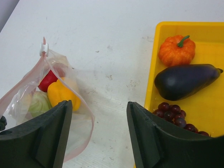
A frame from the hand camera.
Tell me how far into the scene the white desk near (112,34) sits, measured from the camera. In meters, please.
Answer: 0.488 meters
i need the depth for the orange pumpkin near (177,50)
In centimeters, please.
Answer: 36.6 centimeters
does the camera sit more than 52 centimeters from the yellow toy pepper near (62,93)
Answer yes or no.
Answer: no
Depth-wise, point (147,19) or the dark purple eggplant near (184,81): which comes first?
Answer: the dark purple eggplant near (184,81)
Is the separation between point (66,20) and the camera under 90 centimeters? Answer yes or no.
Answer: yes
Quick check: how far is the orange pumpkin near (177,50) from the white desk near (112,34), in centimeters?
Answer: 20.7 centimeters
